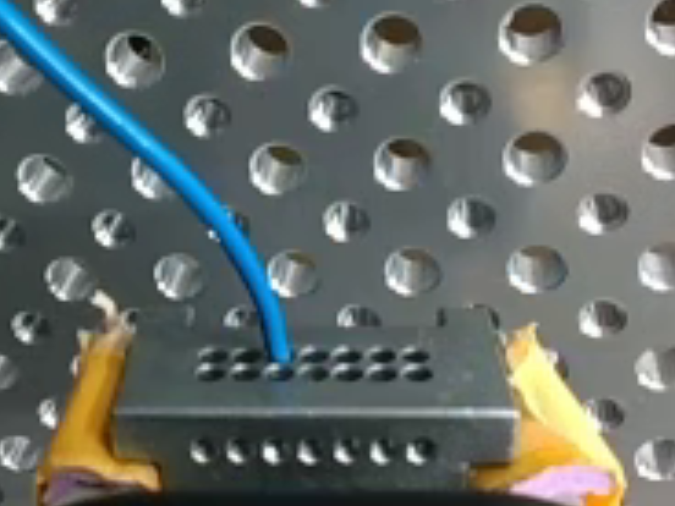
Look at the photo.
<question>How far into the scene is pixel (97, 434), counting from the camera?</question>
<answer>About 116 millimeters</answer>
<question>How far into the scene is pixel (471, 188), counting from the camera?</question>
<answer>About 174 millimeters</answer>
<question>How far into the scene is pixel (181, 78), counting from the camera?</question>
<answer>About 170 millimeters</answer>
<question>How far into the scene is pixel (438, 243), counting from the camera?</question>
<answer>About 180 millimeters</answer>
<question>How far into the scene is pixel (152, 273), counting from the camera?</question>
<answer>About 190 millimeters</answer>
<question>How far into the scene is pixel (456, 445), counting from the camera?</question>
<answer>About 113 millimeters</answer>
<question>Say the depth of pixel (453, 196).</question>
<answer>About 175 millimeters</answer>
